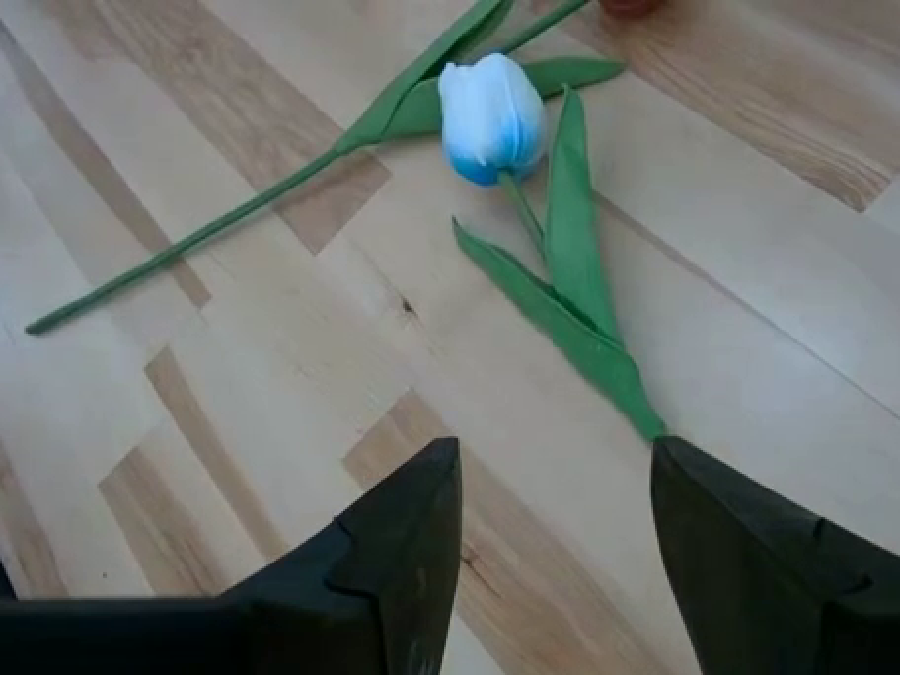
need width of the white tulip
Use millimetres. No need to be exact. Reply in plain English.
Looks like 36 millimetres.
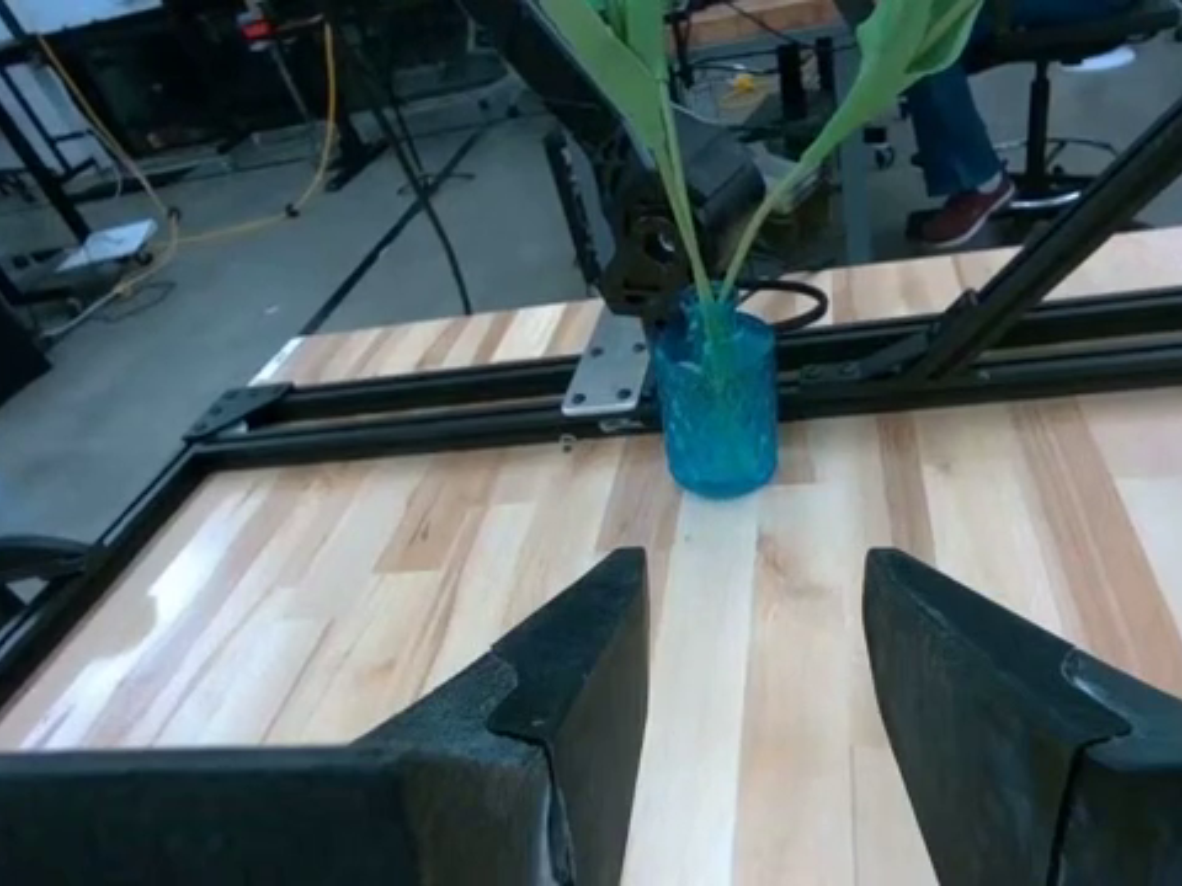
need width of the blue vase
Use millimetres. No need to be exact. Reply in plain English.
Looks like 63 millimetres.
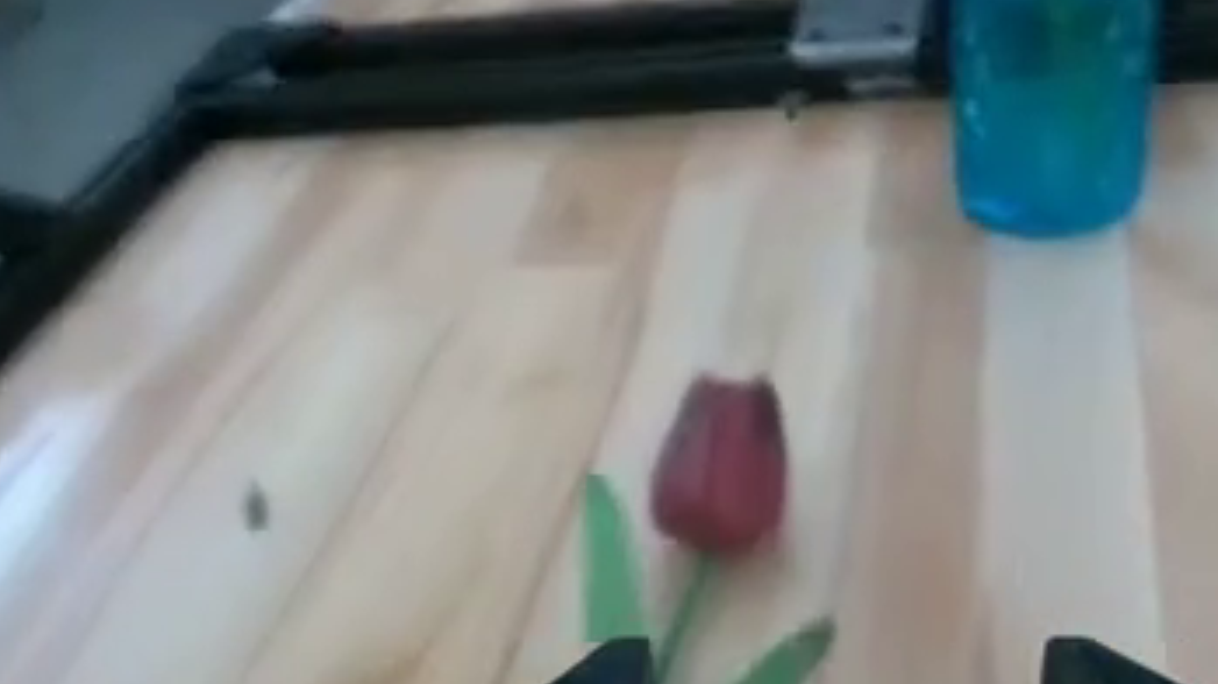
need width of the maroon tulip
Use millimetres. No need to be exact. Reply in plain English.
Looks like 32 millimetres.
